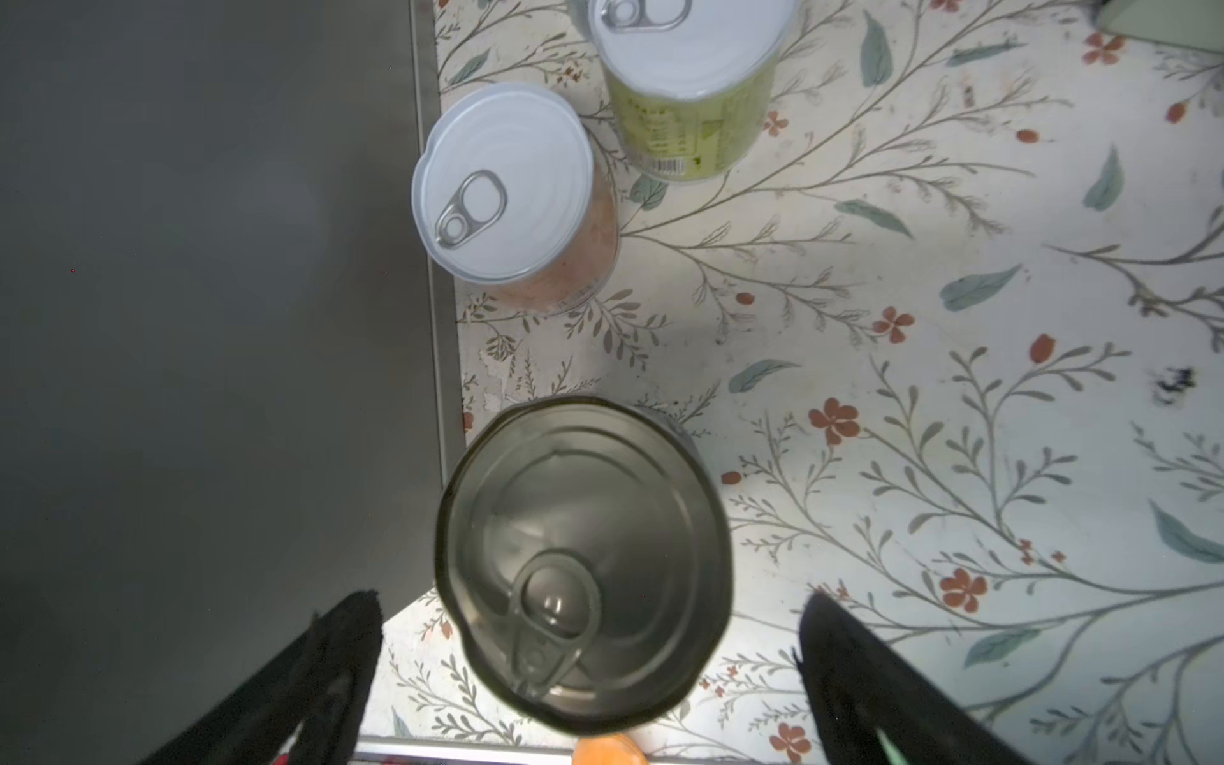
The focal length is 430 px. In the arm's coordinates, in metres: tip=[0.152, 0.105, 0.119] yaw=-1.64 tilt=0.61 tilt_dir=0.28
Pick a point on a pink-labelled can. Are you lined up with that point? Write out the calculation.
Pink-labelled can: at (510, 185)
Where the gripper would land if lowered vertically: (641, 511)
Gap right in the picture ≈ -0.042 m
Gap up in the picture ≈ 0.125 m
Picture right, in the arm's axes = (cos(yaw), sin(yaw)) = (cos(-1.64), sin(-1.64)) = (-0.069, -0.998)
Picture up, in the arm's axes = (-sin(yaw), cos(yaw)) = (0.998, -0.069)
Move = gap right × picture right + gap up × picture up = -0.042 × (-0.069, -0.998) + 0.125 × (0.998, -0.069) = (0.128, 0.033) m
Goal = tip + move = (0.152, 0.105) + (0.128, 0.033) = (0.280, 0.138) m
Distance to move = √(0.128² + 0.033²) = 0.132 m
Lined up (within 0.02 m)? 0.132 ≥ 0.02, so no
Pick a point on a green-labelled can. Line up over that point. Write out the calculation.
Green-labelled can: at (689, 65)
Where the gripper would land if lowered vertically: (641, 511)
Gap right in the picture ≈ 0.027 m
Gap up in the picture ≈ 0.160 m
Picture right, in the arm's axes = (cos(yaw), sin(yaw)) = (cos(-1.64), sin(-1.64)) = (-0.069, -0.998)
Picture up, in the arm's axes = (-sin(yaw), cos(yaw)) = (0.998, -0.069)
Move = gap right × picture right + gap up × picture up = 0.027 × (-0.069, -0.998) + 0.160 × (0.998, -0.069) = (0.158, -0.038) m
Goal = tip + move = (0.152, 0.105) + (0.158, -0.038) = (0.310, 0.067) m
Distance to move = √(0.158² + (-0.038)²) = 0.163 m
Lined up to begin with (within 0.02 m)? 0.163 ≥ 0.02, so no
